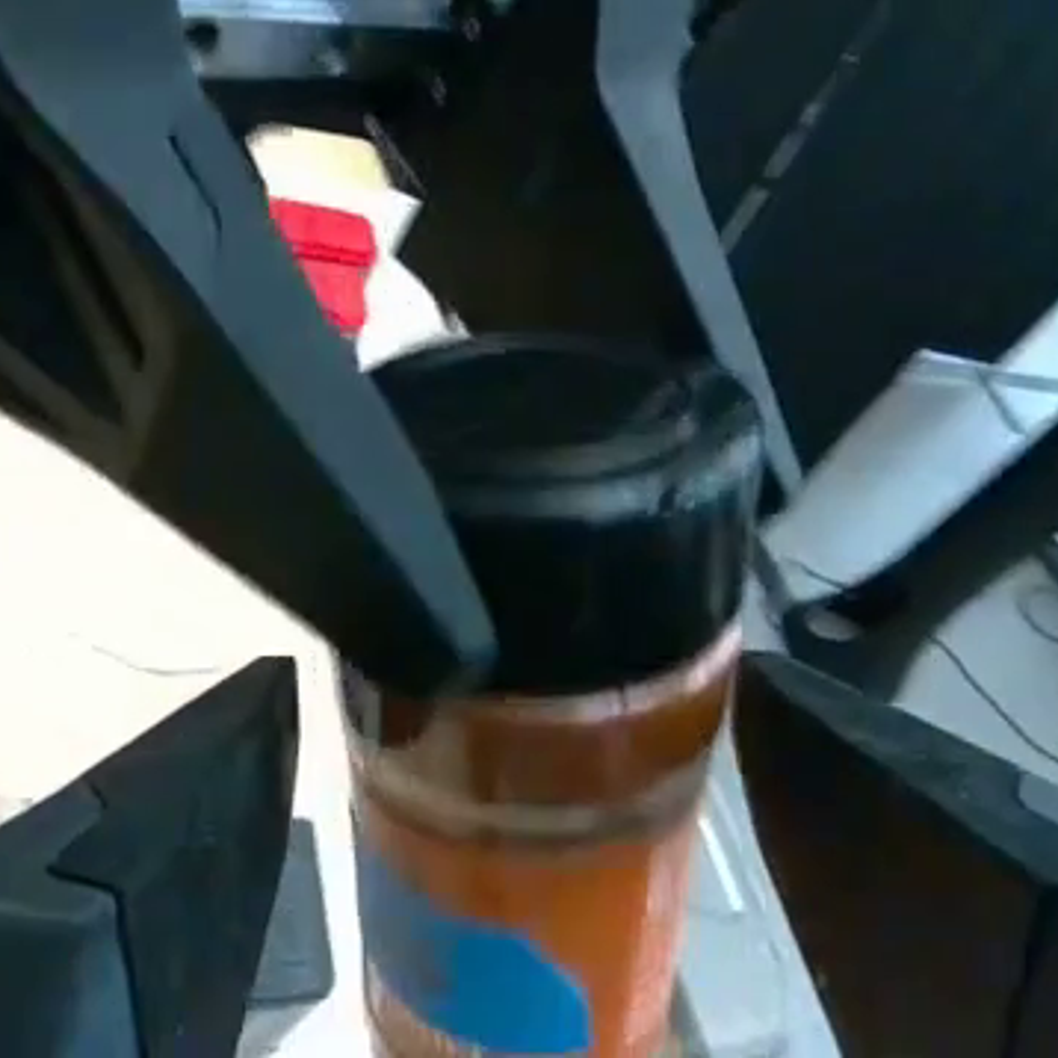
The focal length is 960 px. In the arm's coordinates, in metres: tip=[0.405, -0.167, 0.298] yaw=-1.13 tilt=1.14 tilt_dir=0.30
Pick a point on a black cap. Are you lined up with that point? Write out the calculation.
Black cap: pixel (583, 441)
Going straight down, the gripper lands at: (508, 693)
Gap right in the image ≈ -0.007 m (measured parallel to the ground, though from here the point appears right of the landing spot)
Gap up in the image ≈ 0.001 m
Image right, in the arm's axes = (cos(yaw), sin(yaw)) = (cos(-1.13), sin(-1.13)) = (0.427, -0.904)
Image up, in the arm's axes = (-sin(yaw), cos(yaw)) = (0.904, 0.427)
Move = gap right × image right + gap up × image up = -0.007 × (0.427, -0.904) + 0.001 × (0.904, 0.427) = (-0.002, 0.007) m
Target = tip + move = (0.405, -0.167) + (-0.002, 0.007) = (0.403, -0.160) m
Distance to move = √((-0.002)² + 0.007²) = 0.007 m
Lined up (within 0.02 m)? 0.007 < 0.02, so yes
